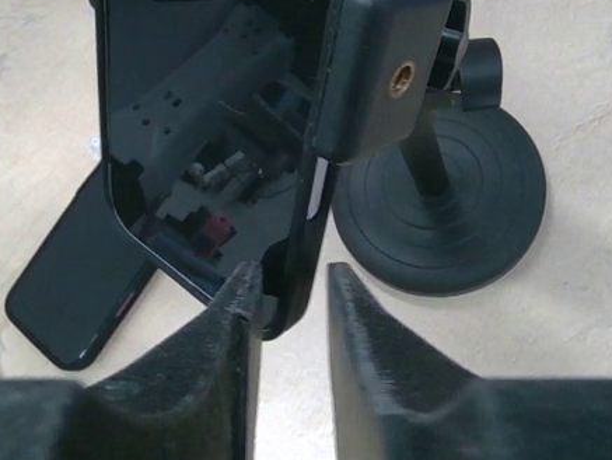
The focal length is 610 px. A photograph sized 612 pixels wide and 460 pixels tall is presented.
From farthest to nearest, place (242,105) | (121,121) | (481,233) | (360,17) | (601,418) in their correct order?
1. (481,233)
2. (121,121)
3. (242,105)
4. (360,17)
5. (601,418)

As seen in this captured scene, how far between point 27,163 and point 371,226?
251 millimetres

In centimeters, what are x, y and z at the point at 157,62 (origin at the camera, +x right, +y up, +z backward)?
(-3.6, 4.0, -14.4)

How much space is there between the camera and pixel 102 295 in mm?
364

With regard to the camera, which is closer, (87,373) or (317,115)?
(317,115)

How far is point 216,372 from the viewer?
0.082 meters

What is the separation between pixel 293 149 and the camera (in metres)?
0.128

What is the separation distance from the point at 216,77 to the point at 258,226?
35 millimetres

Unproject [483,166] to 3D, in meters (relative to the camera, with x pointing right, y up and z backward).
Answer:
(0.092, 0.033, -0.316)

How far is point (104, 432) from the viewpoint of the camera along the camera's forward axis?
4.1cm

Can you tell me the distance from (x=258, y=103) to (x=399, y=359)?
6.7cm

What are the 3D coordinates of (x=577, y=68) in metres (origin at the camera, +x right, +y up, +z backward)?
(0.148, 0.088, -0.327)

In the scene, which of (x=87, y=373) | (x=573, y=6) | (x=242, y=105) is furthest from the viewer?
(x=87, y=373)

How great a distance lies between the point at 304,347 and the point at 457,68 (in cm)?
19.9

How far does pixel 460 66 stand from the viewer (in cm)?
18.0

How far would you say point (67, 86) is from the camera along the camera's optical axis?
0.425 meters

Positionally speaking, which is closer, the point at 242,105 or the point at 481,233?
the point at 242,105

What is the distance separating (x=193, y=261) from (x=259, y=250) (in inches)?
0.99

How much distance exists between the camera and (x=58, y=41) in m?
0.439

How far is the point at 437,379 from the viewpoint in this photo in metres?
0.079

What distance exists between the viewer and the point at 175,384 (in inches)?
2.99

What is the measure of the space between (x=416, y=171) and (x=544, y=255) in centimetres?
7.9
